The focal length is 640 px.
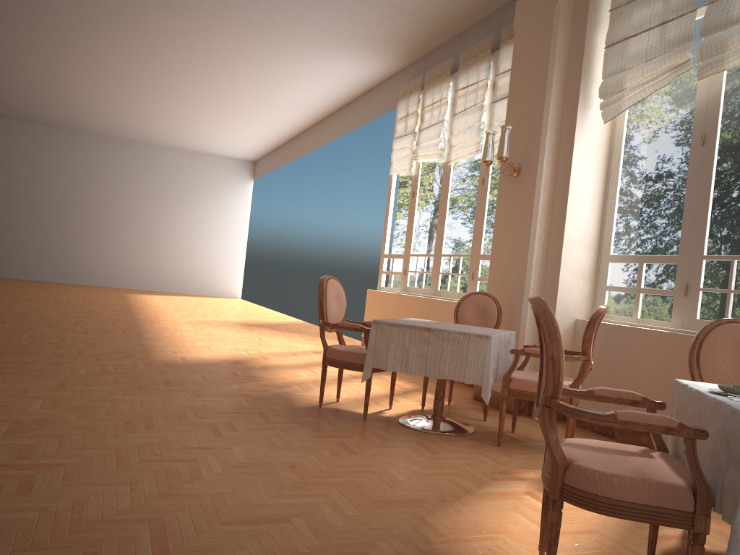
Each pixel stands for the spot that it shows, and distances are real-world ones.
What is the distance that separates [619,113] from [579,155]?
0.41 m

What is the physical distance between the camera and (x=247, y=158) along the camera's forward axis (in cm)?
1818

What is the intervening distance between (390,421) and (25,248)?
1521 centimetres

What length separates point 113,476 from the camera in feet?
8.73

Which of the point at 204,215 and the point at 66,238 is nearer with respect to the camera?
the point at 66,238

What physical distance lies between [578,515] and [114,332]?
6.10 m

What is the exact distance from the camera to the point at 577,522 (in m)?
2.71

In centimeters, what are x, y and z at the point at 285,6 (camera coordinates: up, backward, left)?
(325, -747, 98)

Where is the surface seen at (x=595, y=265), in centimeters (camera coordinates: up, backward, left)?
(15, -500, -176)

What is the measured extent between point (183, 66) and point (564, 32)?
7.06 meters

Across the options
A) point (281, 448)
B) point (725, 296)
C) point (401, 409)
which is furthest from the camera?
point (401, 409)

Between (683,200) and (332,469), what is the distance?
9.79 feet

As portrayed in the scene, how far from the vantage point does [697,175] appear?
422cm

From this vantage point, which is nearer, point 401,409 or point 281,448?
point 281,448

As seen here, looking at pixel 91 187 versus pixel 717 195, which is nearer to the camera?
pixel 717 195

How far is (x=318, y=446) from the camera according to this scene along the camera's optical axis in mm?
3475

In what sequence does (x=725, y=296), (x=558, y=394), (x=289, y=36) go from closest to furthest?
(x=558, y=394)
(x=725, y=296)
(x=289, y=36)

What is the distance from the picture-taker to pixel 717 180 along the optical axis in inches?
161

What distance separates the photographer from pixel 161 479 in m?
2.69

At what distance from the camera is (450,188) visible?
735 cm

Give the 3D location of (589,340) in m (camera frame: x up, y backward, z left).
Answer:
(-0.33, -3.79, -1.30)

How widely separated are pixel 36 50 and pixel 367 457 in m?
9.81

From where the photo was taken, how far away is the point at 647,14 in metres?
4.50
